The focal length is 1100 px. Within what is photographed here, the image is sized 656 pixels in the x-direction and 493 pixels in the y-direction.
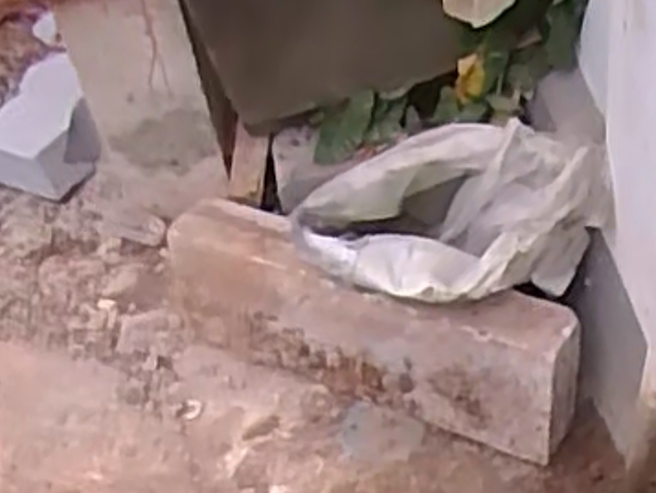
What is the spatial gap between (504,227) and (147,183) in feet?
2.619

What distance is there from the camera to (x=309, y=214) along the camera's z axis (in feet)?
4.588

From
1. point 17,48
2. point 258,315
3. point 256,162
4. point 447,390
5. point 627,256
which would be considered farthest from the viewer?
point 17,48

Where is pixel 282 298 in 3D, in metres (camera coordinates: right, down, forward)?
(-0.063, 0.074, 1.565)

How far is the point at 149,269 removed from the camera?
1.862 m

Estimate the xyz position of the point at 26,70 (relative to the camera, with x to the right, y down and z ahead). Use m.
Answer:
(-0.622, -0.364, 2.415)

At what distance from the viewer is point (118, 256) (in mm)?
1933

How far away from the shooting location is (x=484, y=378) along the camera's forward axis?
55.36 inches

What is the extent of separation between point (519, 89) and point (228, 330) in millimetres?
584

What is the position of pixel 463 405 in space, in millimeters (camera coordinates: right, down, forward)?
(184, 216, 1480)

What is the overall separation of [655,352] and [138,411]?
834 millimetres

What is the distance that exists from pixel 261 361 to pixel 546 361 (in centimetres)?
49.3

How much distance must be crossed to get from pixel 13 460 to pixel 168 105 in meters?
0.579

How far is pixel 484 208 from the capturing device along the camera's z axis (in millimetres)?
1388

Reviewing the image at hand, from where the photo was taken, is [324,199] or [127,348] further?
[127,348]

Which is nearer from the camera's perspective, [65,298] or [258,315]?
[258,315]

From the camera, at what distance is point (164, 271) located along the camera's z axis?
6.035 feet

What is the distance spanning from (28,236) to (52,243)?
4.1cm

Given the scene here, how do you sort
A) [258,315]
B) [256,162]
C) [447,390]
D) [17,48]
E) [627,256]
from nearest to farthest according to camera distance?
[627,256] → [447,390] → [258,315] → [256,162] → [17,48]

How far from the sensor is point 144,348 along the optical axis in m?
1.769

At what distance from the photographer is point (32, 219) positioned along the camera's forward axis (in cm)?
206.2

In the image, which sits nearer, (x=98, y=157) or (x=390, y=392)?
(x=390, y=392)

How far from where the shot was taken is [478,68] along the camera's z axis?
169.5 centimetres
